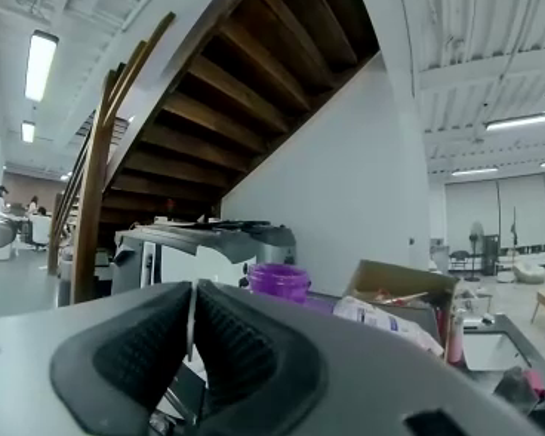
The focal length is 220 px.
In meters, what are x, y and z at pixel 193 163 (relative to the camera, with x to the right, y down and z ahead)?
(-0.696, -0.478, 1.873)

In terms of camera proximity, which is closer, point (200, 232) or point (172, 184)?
point (200, 232)

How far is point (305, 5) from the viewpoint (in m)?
1.041

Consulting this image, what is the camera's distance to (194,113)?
51.76 inches

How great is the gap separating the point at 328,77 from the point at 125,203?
2065 millimetres

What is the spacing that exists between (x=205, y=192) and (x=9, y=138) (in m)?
4.154

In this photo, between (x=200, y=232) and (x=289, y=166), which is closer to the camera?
(x=200, y=232)

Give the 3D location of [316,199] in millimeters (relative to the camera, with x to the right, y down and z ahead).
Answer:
(378, -154, 2006)

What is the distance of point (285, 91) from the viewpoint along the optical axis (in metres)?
1.559

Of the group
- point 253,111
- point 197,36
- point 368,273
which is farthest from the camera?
point 253,111

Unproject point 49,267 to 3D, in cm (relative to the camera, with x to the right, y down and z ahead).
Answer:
(-316.6, 94.1, 228.8)

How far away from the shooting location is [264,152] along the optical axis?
6.821 ft

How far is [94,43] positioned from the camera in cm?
113.5

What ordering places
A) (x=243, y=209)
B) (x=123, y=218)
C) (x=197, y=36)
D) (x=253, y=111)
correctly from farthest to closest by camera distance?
(x=243, y=209) > (x=123, y=218) > (x=253, y=111) > (x=197, y=36)

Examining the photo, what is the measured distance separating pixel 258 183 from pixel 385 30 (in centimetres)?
164.1

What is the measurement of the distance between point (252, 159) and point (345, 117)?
94.1 centimetres

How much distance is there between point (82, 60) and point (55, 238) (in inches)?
104.01

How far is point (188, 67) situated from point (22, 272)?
3.555 meters

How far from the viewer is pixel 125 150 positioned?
1.218m

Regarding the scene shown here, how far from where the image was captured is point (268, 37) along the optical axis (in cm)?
114.1

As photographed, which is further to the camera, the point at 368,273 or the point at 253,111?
the point at 253,111

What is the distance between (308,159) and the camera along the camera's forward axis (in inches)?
78.93

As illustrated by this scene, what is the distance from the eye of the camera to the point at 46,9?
1.704ft
